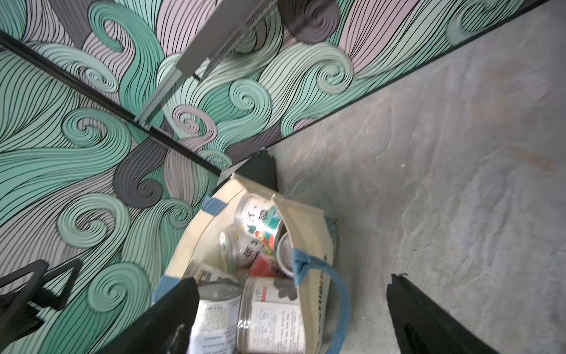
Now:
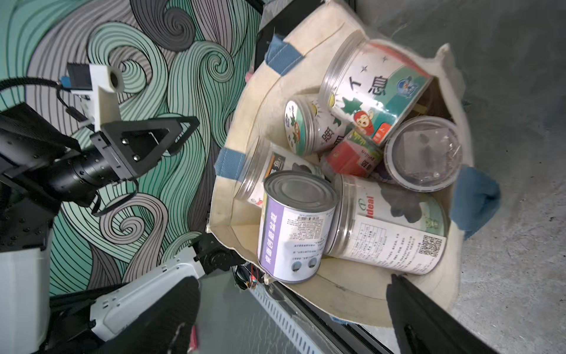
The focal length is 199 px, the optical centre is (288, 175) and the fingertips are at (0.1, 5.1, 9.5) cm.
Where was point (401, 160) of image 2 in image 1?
[286, 259]
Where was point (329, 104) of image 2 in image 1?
[241, 230]
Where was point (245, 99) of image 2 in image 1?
[186, 236]
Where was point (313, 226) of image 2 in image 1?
[219, 315]
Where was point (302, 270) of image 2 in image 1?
out of view
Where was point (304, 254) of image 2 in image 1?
[214, 348]
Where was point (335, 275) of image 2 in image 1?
out of view
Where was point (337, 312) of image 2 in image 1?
out of view
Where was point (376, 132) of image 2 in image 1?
[269, 242]
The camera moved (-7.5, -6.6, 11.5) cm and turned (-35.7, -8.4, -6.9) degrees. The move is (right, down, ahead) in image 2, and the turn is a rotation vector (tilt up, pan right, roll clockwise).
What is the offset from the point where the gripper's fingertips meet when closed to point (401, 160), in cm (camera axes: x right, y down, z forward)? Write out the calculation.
Same point in image 1: (286, 259)
Lens distortion: small
Corrected for the turn = (286, 259) rotated by (35.7, 8.4, 6.9) degrees = (313, 131)
Shift in x = 313 - 401 = -88 px
Pixels from centre = 313 - 288 = 25 px
Depth = (focal length * move right - pixels from centre * move ahead) / shift = (199 * (-7.5) - 25 * 11.5) / (-88) = (-1492.5 - 287.5) / (-88) = -1780 / (-88) = 20.2 cm
Right of the camera = (x - centre x) * depth / focal length = (401 - 288) * 20.2 / 199 = 11.5 cm
Down from the camera = (y - centre y) * depth / focal length = (160 - 175) * 20.2 / 199 = -1.5 cm
From the fingertips = (right, down, depth) - fingertips = (11.5, -1.5, 20.2) - (0.1, 5.1, 9.5) = (11.4, -6.6, 10.7) cm
If I closed now, would that point be between the fingertips? no
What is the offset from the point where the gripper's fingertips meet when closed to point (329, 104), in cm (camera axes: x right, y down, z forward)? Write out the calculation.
Same point in image 1: (241, 230)
Lens distortion: small
Corrected for the turn = (241, 230) rotated by (35.7, 8.4, 6.9) degrees = (272, 97)
Shift in x = 272 - 329 = -57 px
Pixels from centre = 272 - 288 = -16 px
Depth = (focal length * move right - pixels from centre * move ahead) / shift = (199 * (-7.5) - (-16) * 11.5) / (-57) = (-1492.5 - (-184)) / (-57) = -1308.5 / (-57) = 23.0 cm
Right of the camera: about 4.8 cm
Down from the camera: about -7.6 cm
From the fingertips = (right, down, depth) - fingertips = (4.8, -7.6, 23.0) - (0.1, 5.1, 9.5) = (4.7, -12.7, 13.5) cm
If I closed now, would that point be between the fingertips? no
